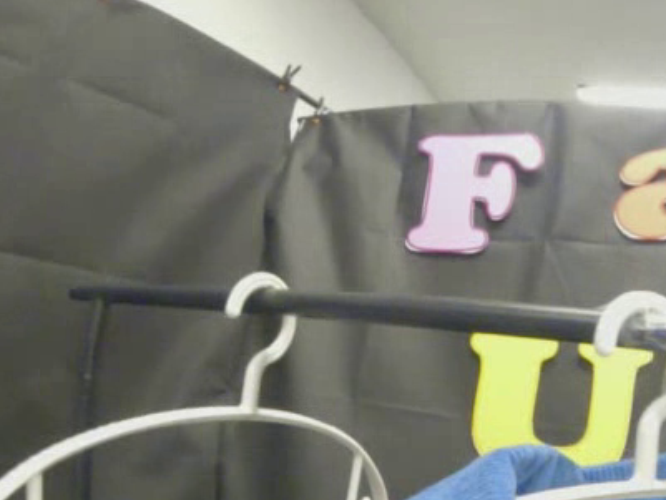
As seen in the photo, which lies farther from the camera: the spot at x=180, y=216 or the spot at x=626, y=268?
the spot at x=180, y=216
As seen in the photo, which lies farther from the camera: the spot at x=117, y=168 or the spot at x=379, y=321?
the spot at x=117, y=168
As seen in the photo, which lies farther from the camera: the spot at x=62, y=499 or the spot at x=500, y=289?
the spot at x=500, y=289
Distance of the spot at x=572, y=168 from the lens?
41.1 inches
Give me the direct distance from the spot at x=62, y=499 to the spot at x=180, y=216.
27.5 inches
